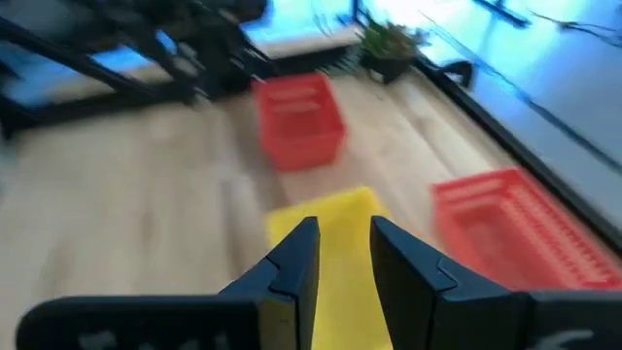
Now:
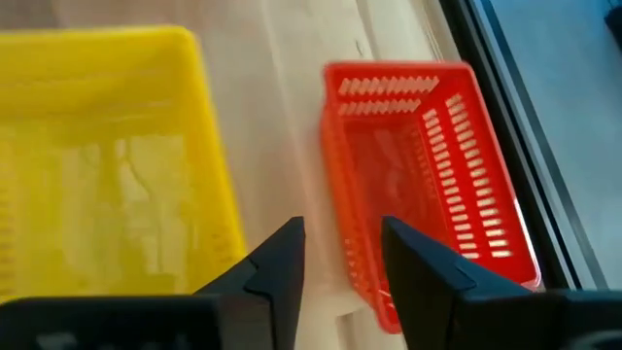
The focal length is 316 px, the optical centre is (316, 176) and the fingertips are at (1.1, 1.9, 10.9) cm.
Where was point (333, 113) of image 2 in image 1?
[444, 209]
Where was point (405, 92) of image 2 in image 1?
[483, 191]
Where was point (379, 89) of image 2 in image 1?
[466, 193]
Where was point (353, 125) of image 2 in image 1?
[457, 219]
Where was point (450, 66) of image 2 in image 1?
[503, 170]
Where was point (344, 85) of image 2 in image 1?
[444, 195]
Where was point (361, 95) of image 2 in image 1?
[456, 199]
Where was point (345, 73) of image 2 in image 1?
[442, 188]
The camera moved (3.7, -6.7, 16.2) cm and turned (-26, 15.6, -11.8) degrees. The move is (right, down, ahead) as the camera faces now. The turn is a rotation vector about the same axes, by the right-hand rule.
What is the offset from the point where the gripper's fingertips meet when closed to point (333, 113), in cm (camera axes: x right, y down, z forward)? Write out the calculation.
Same point in image 1: (444, 209)
Lens distortion: small, but there's too little parallax to triangulate reliably
Estimated depth ~ 18.5 cm
Right of the camera = (x - centre x) * depth / focal length = (333 - 316) * 18.5 / 316 = 1.0 cm
Down from the camera = (y - centre y) * depth / focal length = (113 - 176) * 18.5 / 316 = -3.7 cm
From the fingertips = (right, down, depth) - fingertips = (1.0, -3.7, 18.5) - (1.1, 1.9, 10.9) = (-0.1, -5.6, 7.6) cm
Would the fingertips close on that exact spot? no
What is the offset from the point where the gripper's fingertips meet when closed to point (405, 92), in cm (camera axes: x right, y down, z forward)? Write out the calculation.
Same point in image 1: (483, 191)
Lens distortion: small
With the camera's turn undone = (483, 191) rotated by (26, -15.6, 11.8) degrees = (399, 72)
Disparity in y = 72 - 92 = -20 px
Pixels from centre = 72 - 176 = -104 px
Depth = (focal length * move down - pixels from centre * move ahead) / disparity = (316 * (-6.7) - (-104) * 16.2) / (-20) = (-2117.2 - (-1684.8)) / (-20) = -432.4 / (-20) = 21.6 cm
Right of the camera = (x - centre x) * depth / focal length = (405 - 316) * 21.6 / 316 = 6.1 cm
Down from the camera = (y - centre y) * depth / focal length = (92 - 176) * 21.6 / 316 = -5.7 cm
From the fingertips = (right, down, depth) - fingertips = (6.1, -5.7, 21.6) - (1.1, 1.9, 10.9) = (5.0, -7.6, 10.7) cm
Would the fingertips close on that exact spot? no
